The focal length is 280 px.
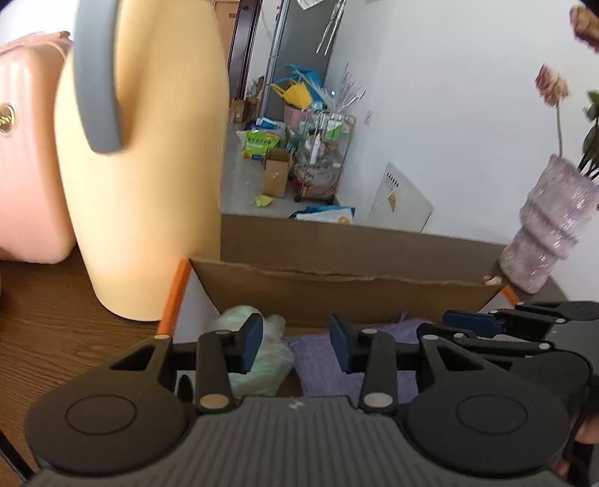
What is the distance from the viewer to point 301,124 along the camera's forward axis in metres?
2.03

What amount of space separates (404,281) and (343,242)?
151mm

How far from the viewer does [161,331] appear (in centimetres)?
14.4

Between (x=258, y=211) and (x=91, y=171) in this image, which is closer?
(x=91, y=171)

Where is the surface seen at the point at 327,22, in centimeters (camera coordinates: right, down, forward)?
(27.2, -213.4, 197.2)

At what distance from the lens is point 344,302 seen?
0.778 feet

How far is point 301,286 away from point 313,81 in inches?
87.63

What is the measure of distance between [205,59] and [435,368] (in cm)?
19.3

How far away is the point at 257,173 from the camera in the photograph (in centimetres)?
229.9

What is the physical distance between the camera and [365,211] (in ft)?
4.99

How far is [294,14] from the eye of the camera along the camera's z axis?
190.4 cm

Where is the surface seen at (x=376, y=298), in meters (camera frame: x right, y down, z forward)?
(0.069, 0.042, 0.239)

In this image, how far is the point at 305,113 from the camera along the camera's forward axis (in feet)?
6.60

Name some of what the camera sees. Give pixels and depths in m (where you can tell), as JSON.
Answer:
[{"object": "tall yellow jug", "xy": [149, 187], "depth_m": 0.152}, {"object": "lilac vase", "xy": [550, 228]}, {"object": "open cardboard box", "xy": [337, 278], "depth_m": 0.221}, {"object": "purple woven cloth", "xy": [316, 357]}, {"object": "wooden table", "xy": [48, 322]}, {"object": "pink case", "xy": [26, 168]}]

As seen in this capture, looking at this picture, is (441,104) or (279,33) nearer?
(441,104)

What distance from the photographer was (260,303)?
9.02 inches

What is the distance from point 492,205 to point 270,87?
2343 millimetres

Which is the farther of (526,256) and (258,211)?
(258,211)
